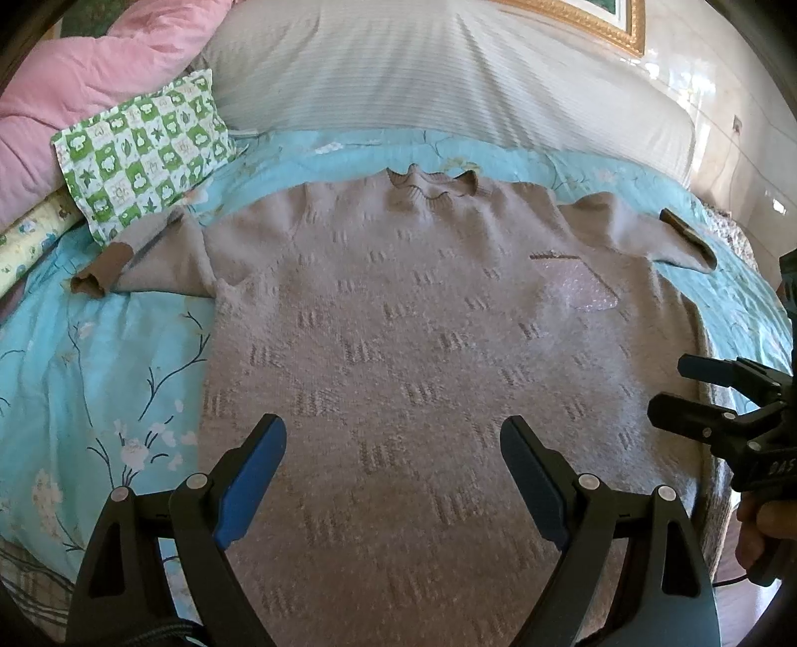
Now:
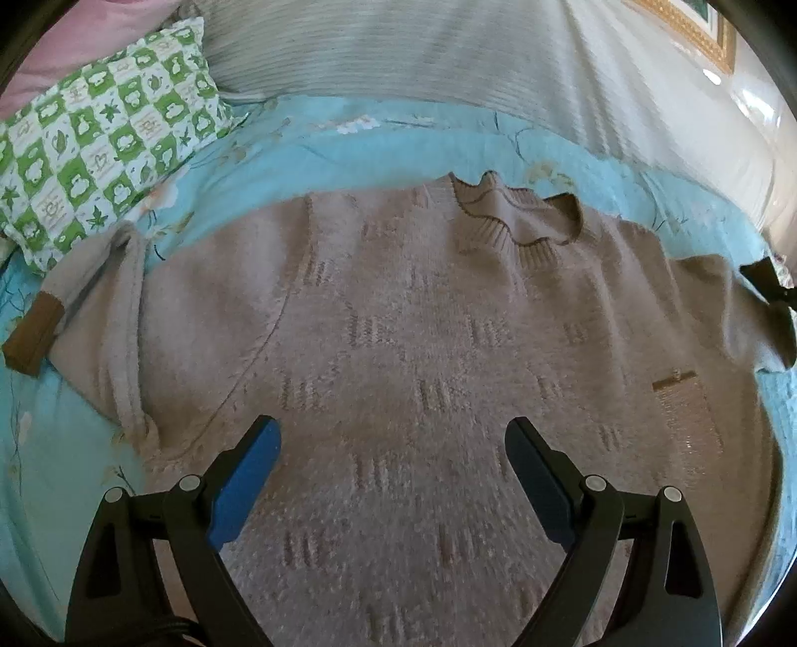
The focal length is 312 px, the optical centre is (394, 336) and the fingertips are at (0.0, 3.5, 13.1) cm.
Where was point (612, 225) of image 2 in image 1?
[505, 185]
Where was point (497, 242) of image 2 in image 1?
[413, 196]
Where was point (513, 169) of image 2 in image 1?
[433, 164]
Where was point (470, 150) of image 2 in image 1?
[403, 156]
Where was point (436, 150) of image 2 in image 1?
[381, 159]
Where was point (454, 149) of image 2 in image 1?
[392, 158]
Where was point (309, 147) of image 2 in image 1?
[299, 163]
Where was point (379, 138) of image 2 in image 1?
[343, 155]
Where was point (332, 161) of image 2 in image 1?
[315, 171]
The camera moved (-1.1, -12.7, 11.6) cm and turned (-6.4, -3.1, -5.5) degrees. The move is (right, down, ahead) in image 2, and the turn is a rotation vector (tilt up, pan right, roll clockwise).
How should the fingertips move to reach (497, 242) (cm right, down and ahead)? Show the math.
In image 1: (413, 196)
Lens distortion: too large to triangulate
Estimated depth: about 19.2 cm
Right of the camera: about 6.8 cm
Down from the camera: about -6.3 cm
Offset = (right, down, depth) - fingertips = (6.8, -6.3, 19.2) - (0.0, 3.5, 13.1) = (6.8, -9.8, 6.1) cm
If I closed now, would that point be between the fingertips? no
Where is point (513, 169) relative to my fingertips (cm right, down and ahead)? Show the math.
In image 1: (433, 164)
Lens distortion: too large to triangulate
Estimated depth: about 24.4 cm
Right of the camera: about 11.1 cm
Down from the camera: about -15.6 cm
Offset = (right, down, depth) - fingertips = (11.1, -15.6, 24.4) - (0.0, 3.5, 13.1) = (11.1, -19.1, 11.3) cm
If I closed now, would that point be between the fingertips? no
